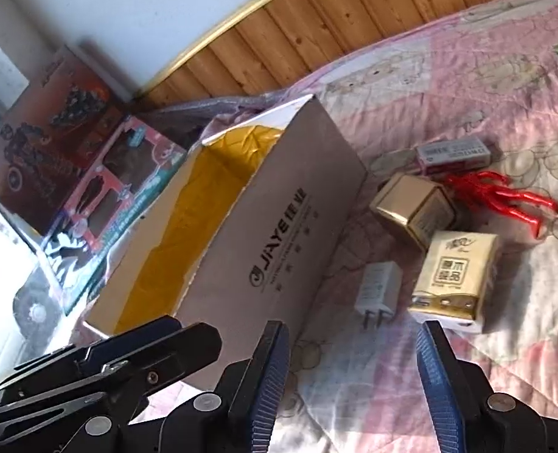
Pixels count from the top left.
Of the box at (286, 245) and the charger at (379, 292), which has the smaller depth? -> The charger is closer.
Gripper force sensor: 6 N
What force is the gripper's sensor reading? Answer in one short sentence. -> The gripper force sensor reads 6 N.
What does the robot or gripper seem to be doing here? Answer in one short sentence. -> It seems to be picking up small items, perhaps to put them in the open box.
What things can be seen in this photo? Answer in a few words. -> Open cardboard box, small packages, white plug adapter, red figure, toy boxes, patterned cloth, gripper
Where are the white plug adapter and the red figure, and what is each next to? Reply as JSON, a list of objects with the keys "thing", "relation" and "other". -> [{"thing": "white plug adapter", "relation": "on", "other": "patterned cloth"}, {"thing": "white plug adapter", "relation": "next to", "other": "gold tissue pack"}, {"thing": "red figure", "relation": "on", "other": "patterned cloth"}, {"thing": "red figure", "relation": "next to", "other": "small flat box"}]
